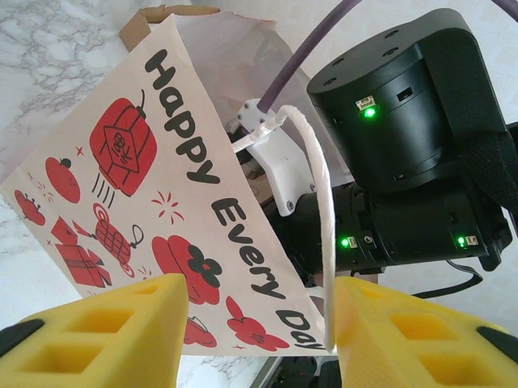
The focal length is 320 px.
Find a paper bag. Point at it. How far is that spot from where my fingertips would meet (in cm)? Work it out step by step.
Where the fingertips would meet: at (261, 291), depth ~ 9.5 cm
Paper bag: at (133, 194), depth ~ 18.9 cm
Forward = object depth - fingertip depth = 18.9 - 9.5 = 9.4 cm
Right of the fingertips ~ -7.5 cm
Down from the fingertips ~ -2.9 cm
Total distance = sqrt(forward**2 + right**2 + down**2) = sqrt(9.4**2 + (-7.5)**2 + (-2.9)**2) = 12.4 cm
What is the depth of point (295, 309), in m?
0.174
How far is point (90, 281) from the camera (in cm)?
28.7
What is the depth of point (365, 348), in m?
0.068
